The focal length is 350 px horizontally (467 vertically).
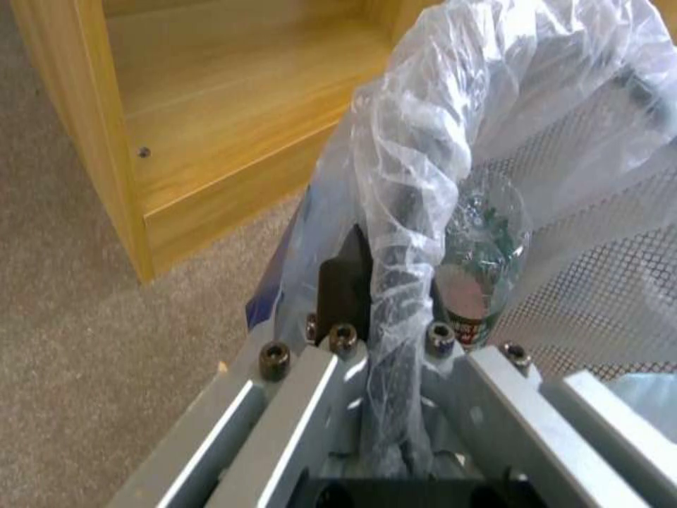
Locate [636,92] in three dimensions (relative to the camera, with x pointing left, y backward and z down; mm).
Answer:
(-119, -136, -49)

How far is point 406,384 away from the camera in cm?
9.8

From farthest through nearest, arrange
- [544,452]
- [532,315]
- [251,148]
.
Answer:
[251,148] → [532,315] → [544,452]

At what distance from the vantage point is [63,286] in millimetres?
407

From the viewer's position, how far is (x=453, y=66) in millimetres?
113

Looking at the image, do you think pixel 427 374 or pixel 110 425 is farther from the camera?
pixel 110 425

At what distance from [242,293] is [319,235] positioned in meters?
0.333

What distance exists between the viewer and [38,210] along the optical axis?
442 millimetres

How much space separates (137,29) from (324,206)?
1.696ft

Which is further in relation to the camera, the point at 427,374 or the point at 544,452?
the point at 427,374

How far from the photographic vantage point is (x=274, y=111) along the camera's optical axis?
498 mm

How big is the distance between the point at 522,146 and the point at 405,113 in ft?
0.273

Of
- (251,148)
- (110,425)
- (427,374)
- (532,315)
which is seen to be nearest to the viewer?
(427,374)

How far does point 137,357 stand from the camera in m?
0.394

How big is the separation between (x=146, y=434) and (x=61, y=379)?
103mm

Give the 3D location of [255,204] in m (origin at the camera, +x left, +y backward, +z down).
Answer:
(0.118, -0.499, -0.057)

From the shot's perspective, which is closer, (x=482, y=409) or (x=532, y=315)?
(x=482, y=409)

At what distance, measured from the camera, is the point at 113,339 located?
0.395 meters

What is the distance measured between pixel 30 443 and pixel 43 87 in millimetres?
426

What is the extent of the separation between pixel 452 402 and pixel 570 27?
0.355 ft

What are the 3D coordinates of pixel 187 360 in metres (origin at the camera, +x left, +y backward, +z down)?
(0.177, -0.407, 0.092)

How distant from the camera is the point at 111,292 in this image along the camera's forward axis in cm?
41.9

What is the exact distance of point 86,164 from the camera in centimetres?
46.5
